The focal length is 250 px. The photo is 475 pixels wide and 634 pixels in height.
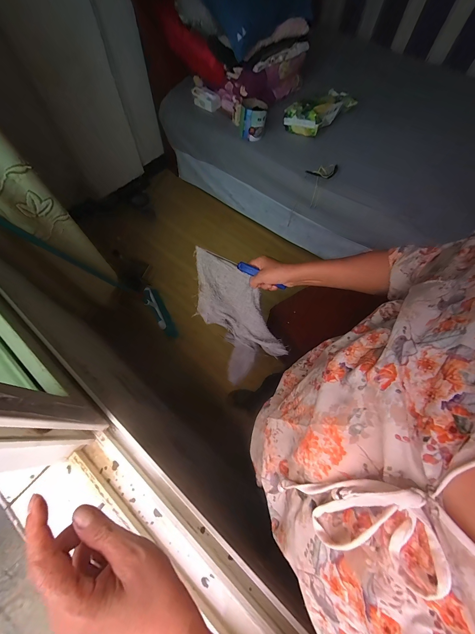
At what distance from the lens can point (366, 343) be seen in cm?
25.7

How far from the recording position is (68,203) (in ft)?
5.088

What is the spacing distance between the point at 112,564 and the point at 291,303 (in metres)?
0.866

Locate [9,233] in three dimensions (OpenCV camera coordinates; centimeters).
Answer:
(-66.1, -24.1, 72.5)

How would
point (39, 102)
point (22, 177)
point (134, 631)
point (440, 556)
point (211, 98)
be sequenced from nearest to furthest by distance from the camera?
point (440, 556), point (134, 631), point (22, 177), point (39, 102), point (211, 98)

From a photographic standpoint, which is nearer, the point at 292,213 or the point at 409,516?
the point at 409,516

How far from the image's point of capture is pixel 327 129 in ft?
4.500

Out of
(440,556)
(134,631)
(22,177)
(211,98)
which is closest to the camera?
(440,556)

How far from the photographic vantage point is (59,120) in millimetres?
1346

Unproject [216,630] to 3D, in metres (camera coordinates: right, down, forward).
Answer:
(-0.025, 0.378, 0.302)

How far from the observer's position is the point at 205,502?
15.16 inches

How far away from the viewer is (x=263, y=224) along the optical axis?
1.538 m

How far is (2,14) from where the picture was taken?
40.67 inches

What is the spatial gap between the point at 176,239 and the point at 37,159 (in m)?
0.837

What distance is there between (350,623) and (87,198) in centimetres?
203.5

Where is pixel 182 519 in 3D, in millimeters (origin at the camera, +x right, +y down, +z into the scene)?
(-76, 281, 348)

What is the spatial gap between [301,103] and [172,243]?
1104 mm

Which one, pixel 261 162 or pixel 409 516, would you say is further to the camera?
pixel 261 162

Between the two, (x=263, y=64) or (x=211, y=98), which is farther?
(x=211, y=98)

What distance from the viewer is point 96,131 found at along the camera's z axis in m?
1.475

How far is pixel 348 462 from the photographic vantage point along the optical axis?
0.211 meters

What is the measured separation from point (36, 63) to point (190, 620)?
77.22 inches

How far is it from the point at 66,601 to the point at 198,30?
6.443 ft
